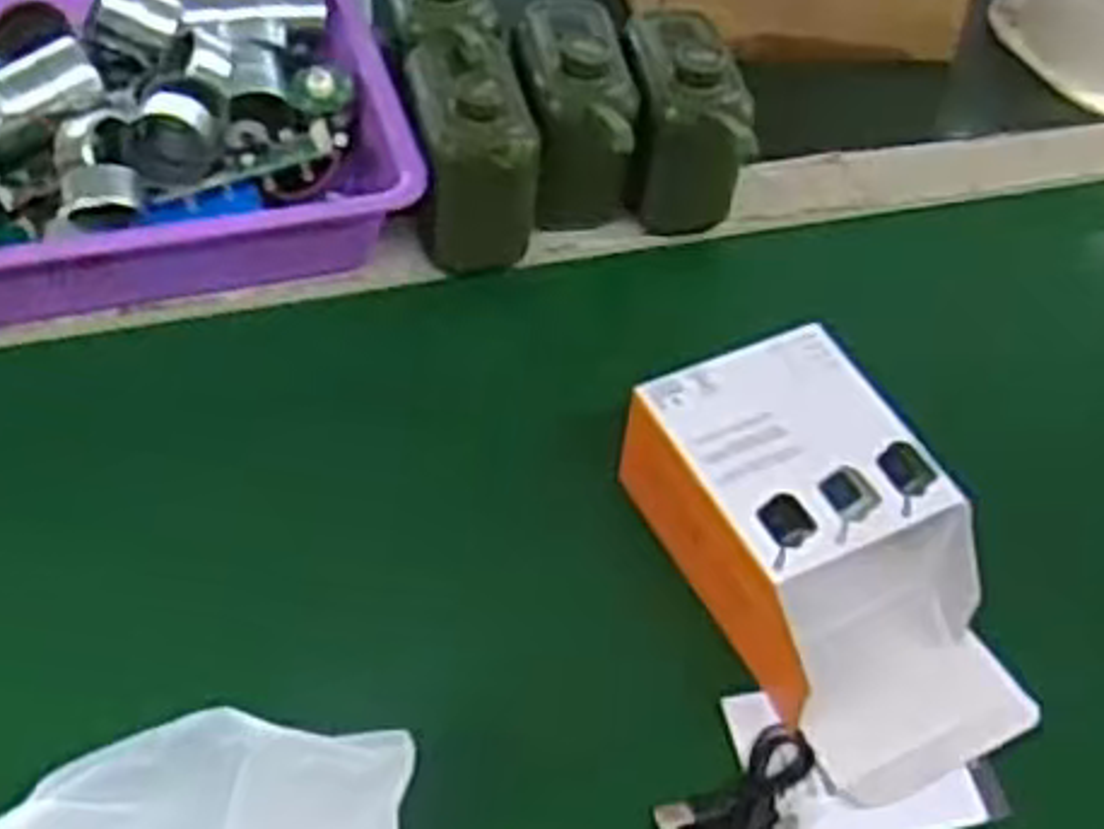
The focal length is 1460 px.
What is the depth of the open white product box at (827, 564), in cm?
60.9
